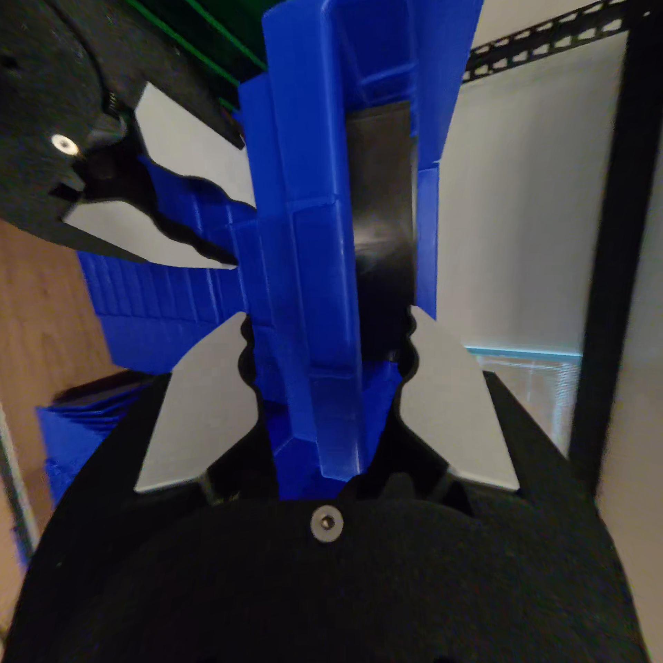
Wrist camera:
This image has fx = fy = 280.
Which object has the greater depth, the spot at pixel [411, 557] or the spot at pixel [196, 198]? Answer in JSON.
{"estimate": "spot at pixel [196, 198]"}
Which is closer: the spot at pixel [563, 69], the spot at pixel [153, 312]? Answer in JSON.
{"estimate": "spot at pixel [153, 312]"}
Taking depth into account, what's the distance between the spot at pixel [563, 69] and the spot at pixel [196, 198] in millimeters? Answer in JSON.
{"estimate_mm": 673}
Which is more close to camera, the spot at pixel [351, 301] or the spot at pixel [577, 95]? Answer in JSON.
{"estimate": "spot at pixel [351, 301]"}
Compute the depth of the spot at pixel [116, 81] in camera coordinates. [millimeters] Answer in JSON.
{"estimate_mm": 100}
I want to know how far the spot at pixel [577, 95] is from the spot at pixel [351, 301]. [millimeters] Answer in JSON.
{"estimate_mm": 675}
